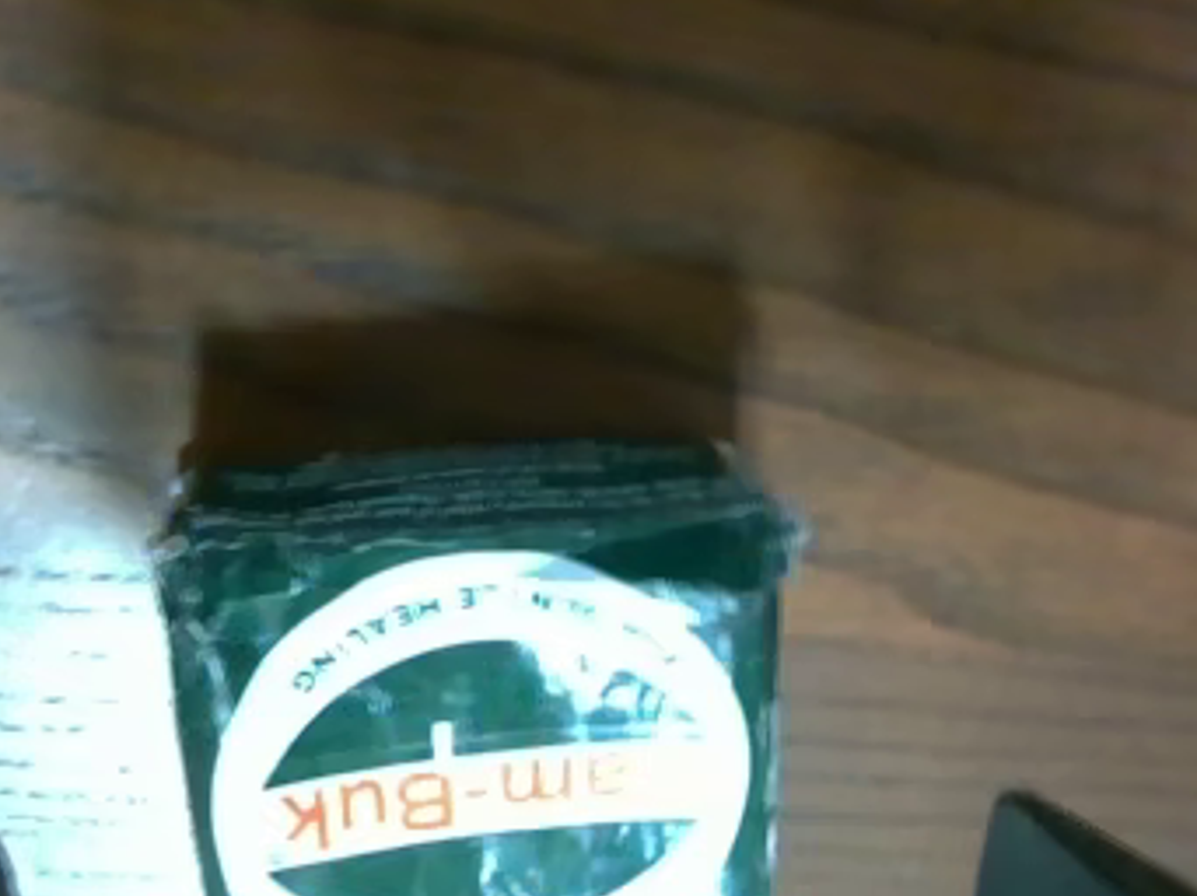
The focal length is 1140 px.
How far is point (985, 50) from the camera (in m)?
0.125
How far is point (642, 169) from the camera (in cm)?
12.5
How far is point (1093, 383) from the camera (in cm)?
13.9
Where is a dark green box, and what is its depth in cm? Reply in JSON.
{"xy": [470, 617], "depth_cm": 10.6}
